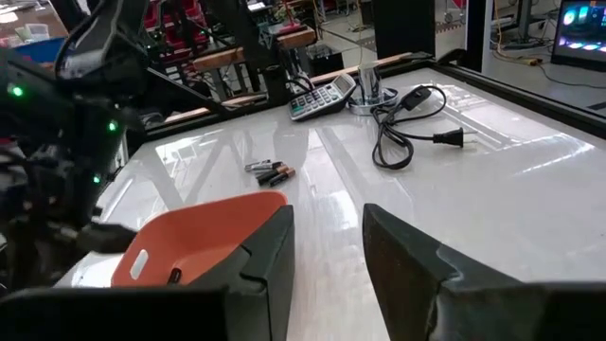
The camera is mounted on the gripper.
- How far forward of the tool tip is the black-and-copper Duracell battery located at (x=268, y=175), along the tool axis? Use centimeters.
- Around 31.2 centimeters
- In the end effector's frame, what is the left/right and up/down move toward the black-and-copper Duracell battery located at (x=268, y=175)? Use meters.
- 0.058 meters to the left, 0.105 meters down
